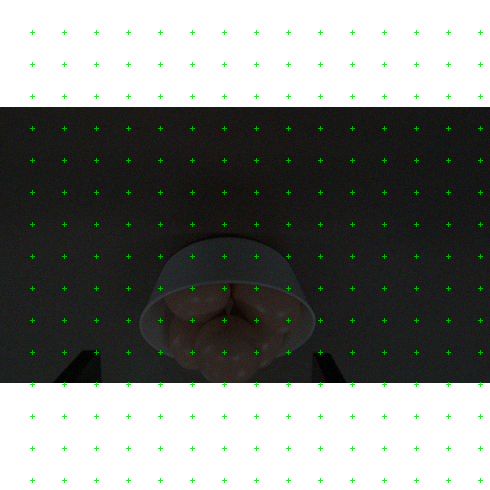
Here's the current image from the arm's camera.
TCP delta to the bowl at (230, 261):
right by 0.010 m / up by 0.034 m / forward by 0.054 m
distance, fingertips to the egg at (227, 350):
0.046 m
